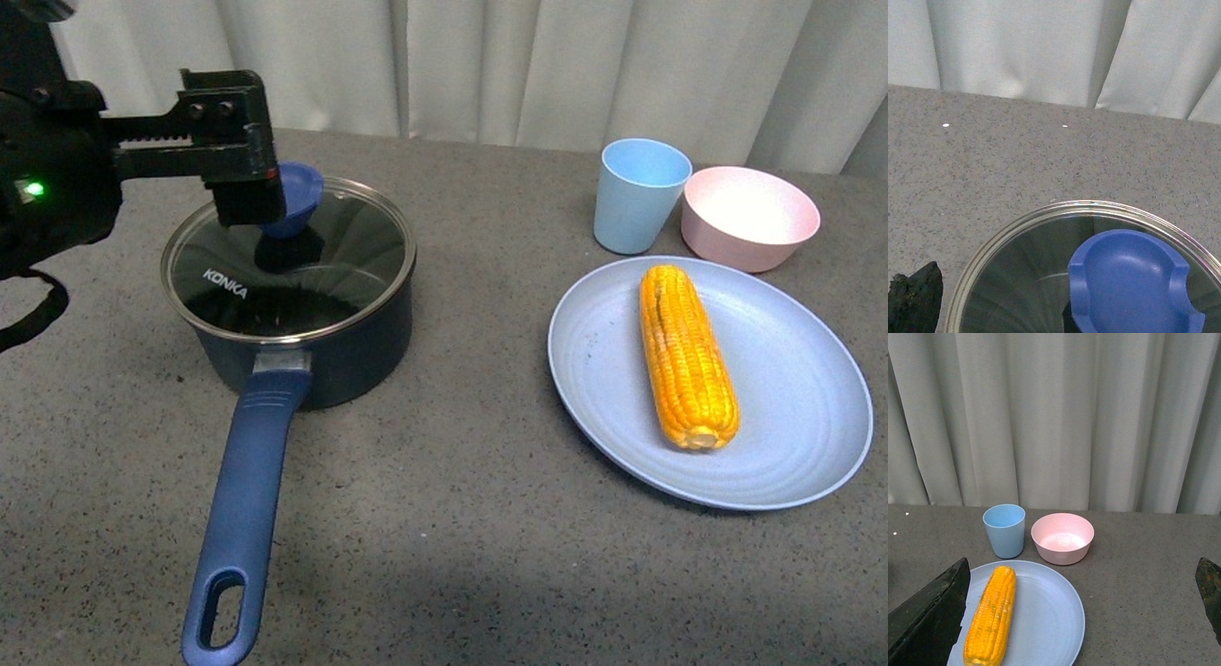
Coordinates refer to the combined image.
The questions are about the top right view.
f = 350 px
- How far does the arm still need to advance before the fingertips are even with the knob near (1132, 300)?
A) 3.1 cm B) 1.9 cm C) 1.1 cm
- A
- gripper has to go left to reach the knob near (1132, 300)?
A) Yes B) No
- B
